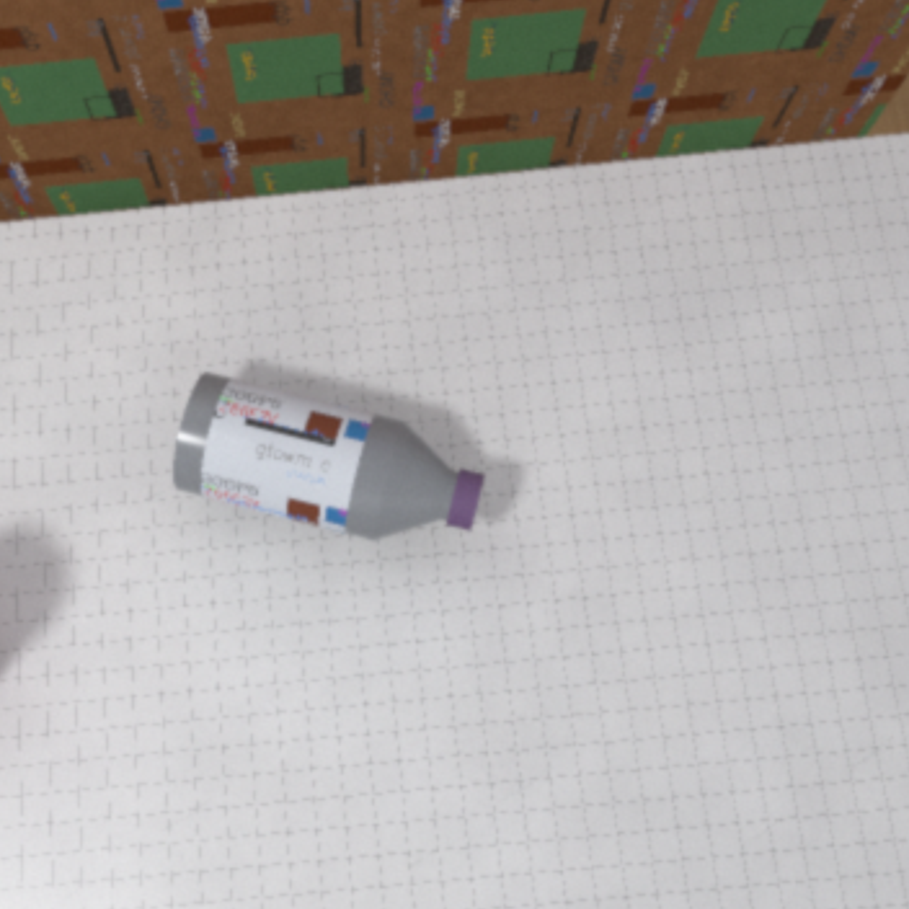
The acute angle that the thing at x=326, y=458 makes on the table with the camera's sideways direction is 14 degrees.
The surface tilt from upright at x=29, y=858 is 90 degrees.
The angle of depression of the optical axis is 73 degrees.
